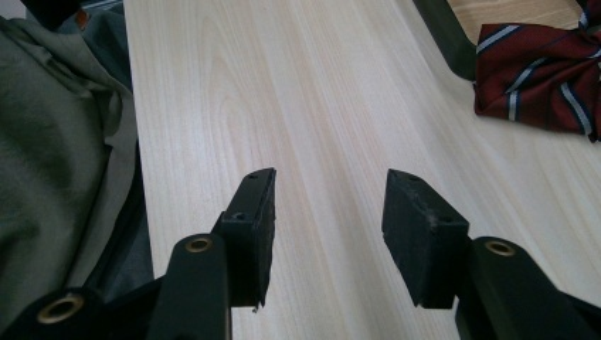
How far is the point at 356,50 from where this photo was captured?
23.2cm

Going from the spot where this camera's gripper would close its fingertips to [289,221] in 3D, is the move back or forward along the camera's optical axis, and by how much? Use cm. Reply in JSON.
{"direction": "forward", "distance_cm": 8.4}

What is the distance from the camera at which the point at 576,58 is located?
0.171 meters

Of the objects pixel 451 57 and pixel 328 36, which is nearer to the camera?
pixel 451 57

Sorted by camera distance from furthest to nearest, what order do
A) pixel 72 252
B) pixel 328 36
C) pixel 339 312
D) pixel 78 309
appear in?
1. pixel 72 252
2. pixel 328 36
3. pixel 339 312
4. pixel 78 309

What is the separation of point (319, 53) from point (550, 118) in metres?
0.159

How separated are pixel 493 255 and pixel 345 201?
0.135m

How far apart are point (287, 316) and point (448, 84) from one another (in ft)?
0.617

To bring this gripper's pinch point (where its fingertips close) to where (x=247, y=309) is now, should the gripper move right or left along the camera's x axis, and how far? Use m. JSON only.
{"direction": "left", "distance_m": 0.040}

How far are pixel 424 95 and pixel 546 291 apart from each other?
182 millimetres

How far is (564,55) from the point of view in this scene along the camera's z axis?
0.171m

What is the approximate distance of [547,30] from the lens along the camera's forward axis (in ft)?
0.547

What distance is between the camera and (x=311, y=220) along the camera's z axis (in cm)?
19.6

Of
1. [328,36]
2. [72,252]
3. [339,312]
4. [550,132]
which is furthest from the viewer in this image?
[72,252]

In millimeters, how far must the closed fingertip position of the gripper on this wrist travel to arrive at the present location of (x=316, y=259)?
90

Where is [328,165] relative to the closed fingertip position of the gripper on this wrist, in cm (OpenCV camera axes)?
(1.0, -1.0, 9.4)

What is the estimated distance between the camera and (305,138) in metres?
0.213

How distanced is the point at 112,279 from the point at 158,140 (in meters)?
0.146

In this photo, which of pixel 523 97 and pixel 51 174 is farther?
pixel 51 174

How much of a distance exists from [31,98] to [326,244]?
0.935 feet

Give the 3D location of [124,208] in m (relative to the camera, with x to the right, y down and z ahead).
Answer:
(-0.161, 0.036, 0.280)

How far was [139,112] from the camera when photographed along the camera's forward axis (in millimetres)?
232

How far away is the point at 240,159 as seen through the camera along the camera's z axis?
21.3 cm

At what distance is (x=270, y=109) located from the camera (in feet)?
0.731

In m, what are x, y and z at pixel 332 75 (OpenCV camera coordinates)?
(0.024, -0.069, 0.227)

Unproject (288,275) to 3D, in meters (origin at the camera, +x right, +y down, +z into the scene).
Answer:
(-0.007, 0.064, 0.186)

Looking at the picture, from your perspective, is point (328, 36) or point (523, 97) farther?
point (328, 36)
